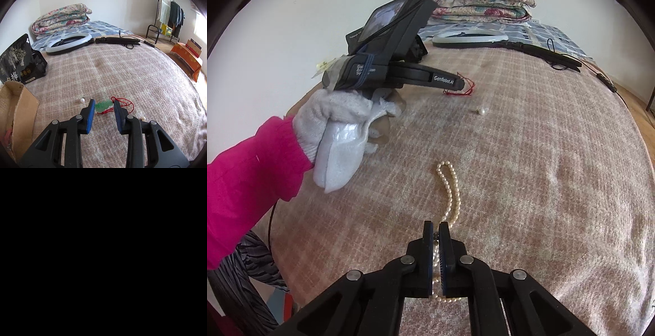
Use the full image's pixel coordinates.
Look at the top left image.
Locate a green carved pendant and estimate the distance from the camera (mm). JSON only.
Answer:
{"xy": [103, 106], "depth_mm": 119}

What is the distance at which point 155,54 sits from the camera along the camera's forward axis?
0.291 meters

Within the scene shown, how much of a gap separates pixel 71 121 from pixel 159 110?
168 mm

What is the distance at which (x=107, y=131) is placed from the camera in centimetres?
11.5

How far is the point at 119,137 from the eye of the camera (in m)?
0.107

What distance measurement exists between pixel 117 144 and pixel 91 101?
8.6 centimetres

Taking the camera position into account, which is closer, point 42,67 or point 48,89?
point 48,89

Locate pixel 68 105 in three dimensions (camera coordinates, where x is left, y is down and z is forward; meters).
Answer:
(0.072, 0.048, 0.144)

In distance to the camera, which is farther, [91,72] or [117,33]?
[117,33]

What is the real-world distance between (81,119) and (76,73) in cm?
15.3

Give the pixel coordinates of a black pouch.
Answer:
(15, 62)

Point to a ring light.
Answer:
[68, 43]

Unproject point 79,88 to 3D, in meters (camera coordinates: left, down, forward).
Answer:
(0.054, 0.015, 0.171)

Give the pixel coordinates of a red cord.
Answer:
(127, 103)

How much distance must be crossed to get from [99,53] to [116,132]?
0.807ft

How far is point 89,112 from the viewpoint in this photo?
0.087 metres

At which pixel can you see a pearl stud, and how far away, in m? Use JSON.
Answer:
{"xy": [82, 100], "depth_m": 0.151}

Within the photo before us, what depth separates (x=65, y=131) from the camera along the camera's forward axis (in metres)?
0.064

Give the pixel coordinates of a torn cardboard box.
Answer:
[16, 109]

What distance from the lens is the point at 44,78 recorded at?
7.53 inches

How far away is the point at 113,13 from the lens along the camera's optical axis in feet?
3.627

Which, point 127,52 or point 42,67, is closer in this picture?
point 42,67

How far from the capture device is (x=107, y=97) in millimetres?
158
